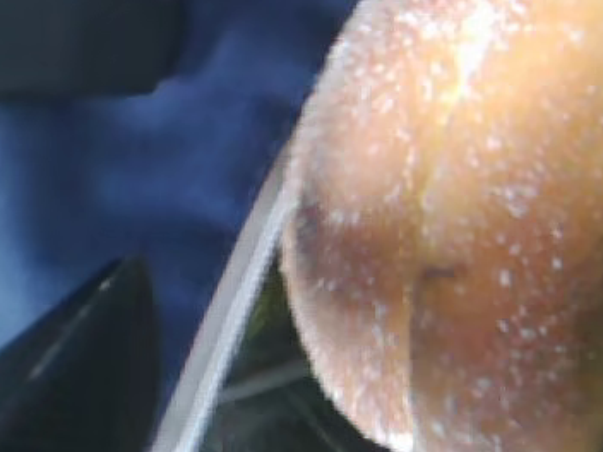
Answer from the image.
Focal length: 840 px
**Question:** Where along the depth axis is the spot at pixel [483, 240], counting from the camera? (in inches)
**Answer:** 4.5in.

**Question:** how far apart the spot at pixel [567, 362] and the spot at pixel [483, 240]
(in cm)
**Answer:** 2.0cm.

